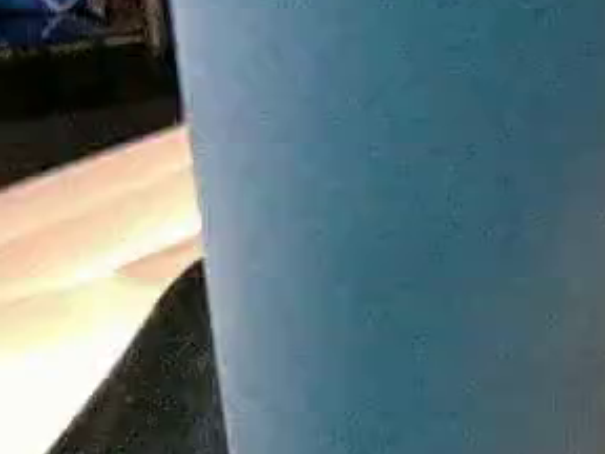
> What's the length of the vector from the spot at (450, 345) to the leg located at (532, 129)?
A) 0.6 in B) 1.3 in
A
> How far is the spot at (316, 230) from where the picture was taken?
A) 2.0 in B) 1.2 in C) 0.4 in D) 0.7 in
A
> Estimate how far from the lens the leg located at (532, 129) is.
A) 0.3 in B) 1.7 in C) 1.0 in D) 0.5 in
B
> Can you tell how far the spot at (524, 276) is from the camera?
A) 2.7 in B) 5.6 in C) 3.9 in D) 1.9 in
D
> Is it more than 1 in from the camera to the spot at (450, 345)?
A) No B) Yes
B
